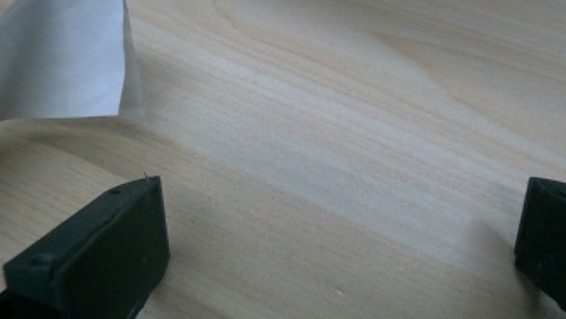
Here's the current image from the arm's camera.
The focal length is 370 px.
the spot at pixel x=159, y=53 vs the spot at pixel x=237, y=173, which is further away
=> The spot at pixel x=159, y=53.
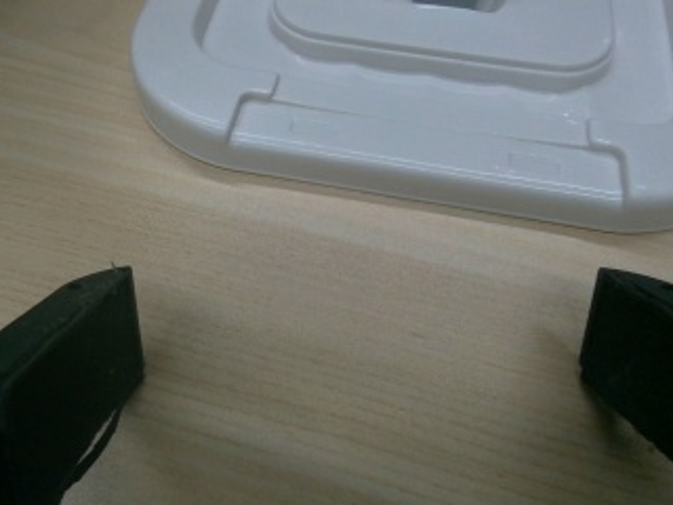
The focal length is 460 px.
the spot at pixel x=631, y=295 vs the spot at pixel x=154, y=337, which is further away
=> The spot at pixel x=154, y=337.
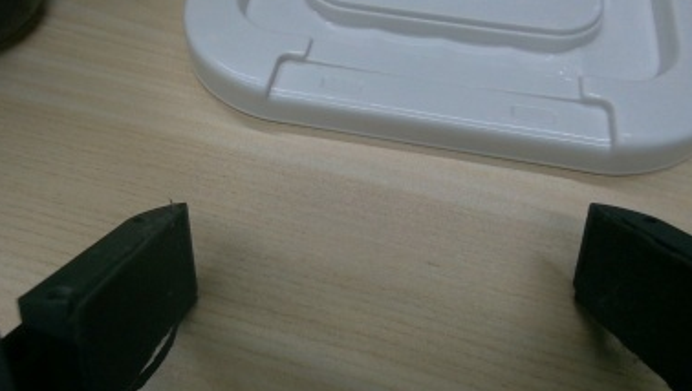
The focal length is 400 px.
the spot at pixel x=346, y=351 vs the spot at pixel x=350, y=152, which is further away
=> The spot at pixel x=350, y=152.
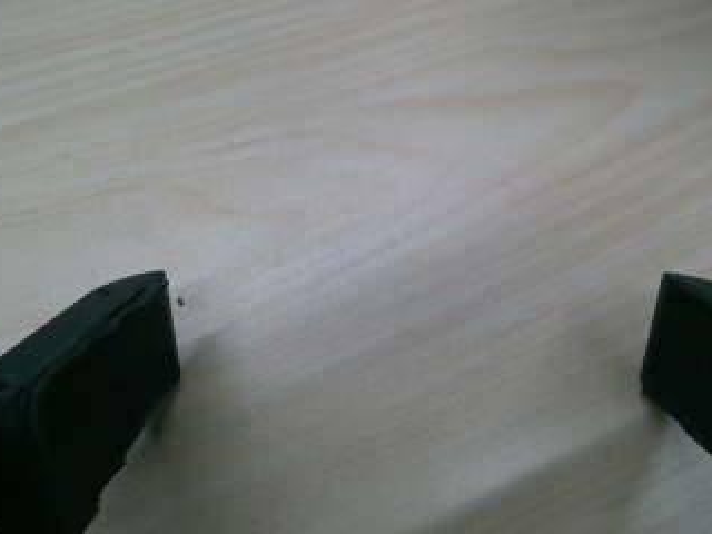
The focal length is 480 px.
the spot at pixel x=241, y=87 vs the spot at pixel x=443, y=488, which is further away
=> The spot at pixel x=241, y=87.
